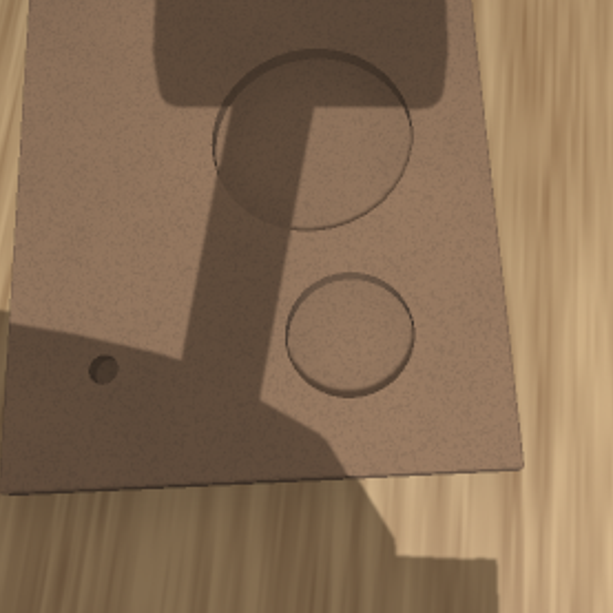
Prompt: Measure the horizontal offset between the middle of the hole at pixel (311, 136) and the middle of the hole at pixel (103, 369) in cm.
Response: 7.6 centimetres.

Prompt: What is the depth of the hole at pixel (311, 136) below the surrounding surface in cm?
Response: 0.5 centimetres.

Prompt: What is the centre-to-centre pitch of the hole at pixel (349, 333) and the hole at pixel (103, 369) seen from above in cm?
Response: 5.9 centimetres.

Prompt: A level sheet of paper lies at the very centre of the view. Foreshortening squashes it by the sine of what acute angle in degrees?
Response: 73°.

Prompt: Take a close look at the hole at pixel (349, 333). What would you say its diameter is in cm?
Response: 3.0 centimetres.

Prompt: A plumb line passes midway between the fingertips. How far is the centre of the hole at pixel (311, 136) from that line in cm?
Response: 12.5 centimetres.

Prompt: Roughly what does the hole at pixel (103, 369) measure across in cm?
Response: 0.7 centimetres.

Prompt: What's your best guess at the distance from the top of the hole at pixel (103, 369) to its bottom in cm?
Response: 0.5 centimetres.

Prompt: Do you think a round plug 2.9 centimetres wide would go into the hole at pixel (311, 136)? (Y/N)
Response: Y.

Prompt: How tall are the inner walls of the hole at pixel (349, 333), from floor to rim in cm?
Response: 0.6 centimetres.

